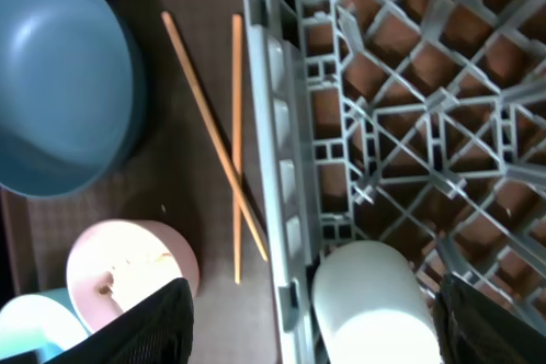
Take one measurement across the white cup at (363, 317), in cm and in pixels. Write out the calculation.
Real size ≈ 6.1 cm
Edge pixels: (320, 330), (423, 300)
Size in the image = √((423 - 320)² + (330 - 300)²) = 107 px
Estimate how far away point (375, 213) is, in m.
0.29
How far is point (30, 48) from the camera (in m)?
0.35
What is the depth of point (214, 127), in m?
0.32
